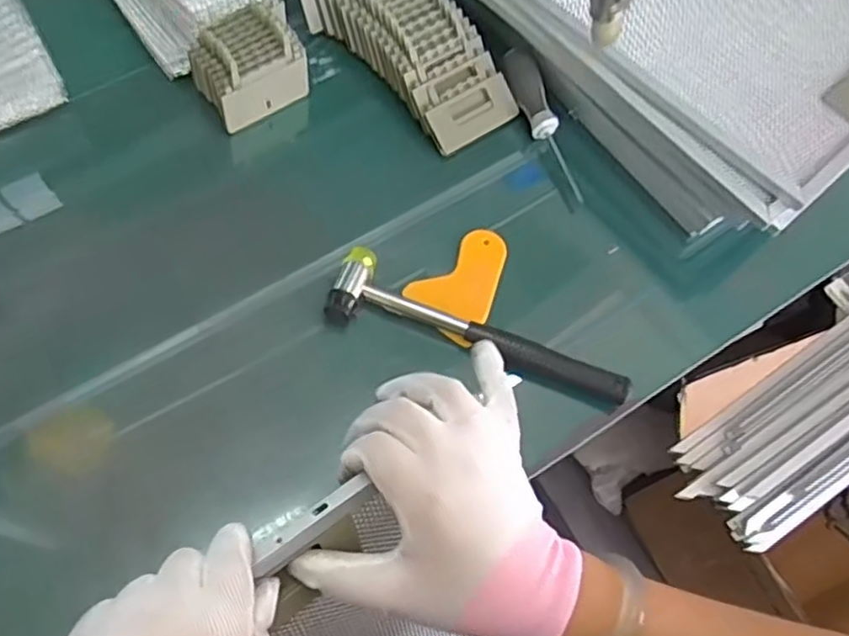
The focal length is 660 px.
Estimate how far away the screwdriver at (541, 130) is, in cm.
59.3
